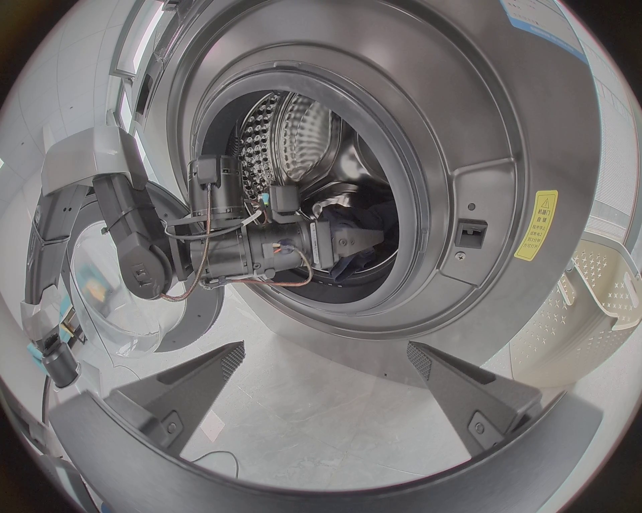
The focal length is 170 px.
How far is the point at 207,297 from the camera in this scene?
32.4cm

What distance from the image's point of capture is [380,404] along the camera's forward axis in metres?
0.352

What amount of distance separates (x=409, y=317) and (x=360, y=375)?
14.04 inches

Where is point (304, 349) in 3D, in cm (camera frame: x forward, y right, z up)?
(54.7, -5.8, -32.0)

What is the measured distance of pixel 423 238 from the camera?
0.412ft

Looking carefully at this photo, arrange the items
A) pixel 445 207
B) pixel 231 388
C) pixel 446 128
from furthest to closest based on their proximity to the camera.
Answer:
pixel 231 388 > pixel 445 207 > pixel 446 128

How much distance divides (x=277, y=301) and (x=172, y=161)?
34.8 centimetres

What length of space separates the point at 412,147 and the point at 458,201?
48 millimetres

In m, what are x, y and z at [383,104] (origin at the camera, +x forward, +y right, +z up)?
(0.082, 0.038, 0.093)

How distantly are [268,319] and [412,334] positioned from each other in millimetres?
430

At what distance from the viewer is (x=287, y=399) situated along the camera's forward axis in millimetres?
420

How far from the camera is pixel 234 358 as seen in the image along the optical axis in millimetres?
80

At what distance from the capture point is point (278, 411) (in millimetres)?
393

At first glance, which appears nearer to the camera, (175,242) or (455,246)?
(455,246)

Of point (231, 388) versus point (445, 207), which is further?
point (231, 388)

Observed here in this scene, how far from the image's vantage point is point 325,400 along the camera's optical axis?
0.397 meters

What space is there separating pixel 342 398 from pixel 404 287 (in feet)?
1.394

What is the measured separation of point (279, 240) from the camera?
17.7cm

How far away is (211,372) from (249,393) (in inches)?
23.12

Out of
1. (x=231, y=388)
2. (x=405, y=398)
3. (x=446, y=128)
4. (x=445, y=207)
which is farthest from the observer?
(x=231, y=388)

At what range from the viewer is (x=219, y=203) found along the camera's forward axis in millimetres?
150

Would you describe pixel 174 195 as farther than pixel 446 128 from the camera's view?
Yes

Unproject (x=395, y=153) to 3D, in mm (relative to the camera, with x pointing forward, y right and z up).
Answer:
(98, 48, 67)
